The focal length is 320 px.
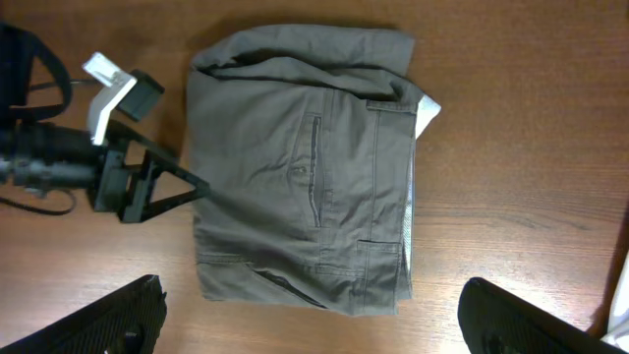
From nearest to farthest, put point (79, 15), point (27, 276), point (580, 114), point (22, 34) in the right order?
point (22, 34) → point (580, 114) → point (79, 15) → point (27, 276)

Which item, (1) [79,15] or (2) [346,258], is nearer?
(2) [346,258]

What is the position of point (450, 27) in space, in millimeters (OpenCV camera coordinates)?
(154, -165, 351)

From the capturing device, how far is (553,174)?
0.351m

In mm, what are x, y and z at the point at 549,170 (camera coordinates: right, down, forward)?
(265, -6, 351)

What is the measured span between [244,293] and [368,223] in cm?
18.0

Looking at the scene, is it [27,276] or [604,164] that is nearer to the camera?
[604,164]

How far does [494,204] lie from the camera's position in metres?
0.364

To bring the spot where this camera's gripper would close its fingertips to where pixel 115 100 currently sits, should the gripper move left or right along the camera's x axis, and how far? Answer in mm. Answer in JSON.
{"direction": "left", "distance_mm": 174}

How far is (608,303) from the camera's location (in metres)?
0.356

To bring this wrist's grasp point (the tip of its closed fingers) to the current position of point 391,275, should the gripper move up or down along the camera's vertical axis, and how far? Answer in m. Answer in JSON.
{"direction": "down", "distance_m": 0.082}

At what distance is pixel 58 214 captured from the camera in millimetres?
456

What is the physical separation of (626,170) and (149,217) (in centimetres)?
49.5

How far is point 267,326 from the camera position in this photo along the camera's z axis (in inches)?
16.76

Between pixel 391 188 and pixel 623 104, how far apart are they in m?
0.256

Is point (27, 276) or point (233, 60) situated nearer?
point (233, 60)

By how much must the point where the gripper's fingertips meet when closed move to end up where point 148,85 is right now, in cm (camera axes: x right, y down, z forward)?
(-15.0, -11.9, 19.9)

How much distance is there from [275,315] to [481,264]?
265 mm

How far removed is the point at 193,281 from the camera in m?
0.435

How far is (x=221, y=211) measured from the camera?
39.8cm

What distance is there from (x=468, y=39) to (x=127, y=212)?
1.283 ft

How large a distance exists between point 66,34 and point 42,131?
24.5 centimetres

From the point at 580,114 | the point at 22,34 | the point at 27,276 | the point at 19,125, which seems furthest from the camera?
the point at 27,276

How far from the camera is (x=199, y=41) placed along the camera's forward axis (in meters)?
0.396

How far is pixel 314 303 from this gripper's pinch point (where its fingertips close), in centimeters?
31.6

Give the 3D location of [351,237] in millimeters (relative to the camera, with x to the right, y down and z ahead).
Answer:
(47, 72, 376)

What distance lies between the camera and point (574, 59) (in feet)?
1.102
